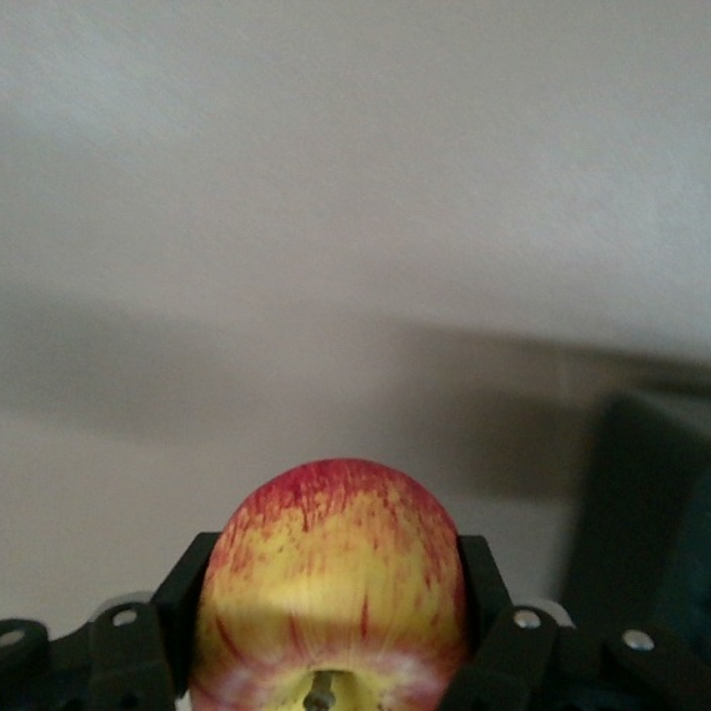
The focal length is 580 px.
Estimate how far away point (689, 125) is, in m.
0.301
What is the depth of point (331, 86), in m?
0.284
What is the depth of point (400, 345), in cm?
32.6
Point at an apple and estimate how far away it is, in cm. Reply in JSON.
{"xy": [334, 606], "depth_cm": 11.9}
